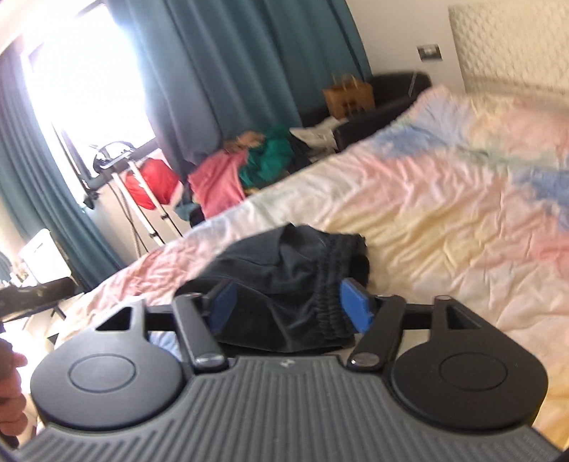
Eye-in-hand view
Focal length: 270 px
how far away is the point at (239, 175) from the camera in this shot
In meters, please. Leave out the unit. 1.43
What's the distance from my viewpoint to the point at (252, 160)? In meters, please. Leave out the unit. 1.41
Let me know the depth of the point at (370, 19). In meters, please. Leave out the unit. 1.32
Relative to the camera, is the point at (370, 83) nearer than the point at (429, 221)? No.
From the camera, how far is the point at (157, 117)? In meters, please. Leave out the unit. 1.49
What distance is there between the point at (84, 243) and the point at (429, 221)? In meters, please. Leave out the unit. 2.25
please estimate depth for the point at (84, 243)
In meters, please. Leave out the unit. 1.70
how far is the point at (370, 83) from the point at (252, 160) in real life
In meters, please. Leave out the unit. 1.00
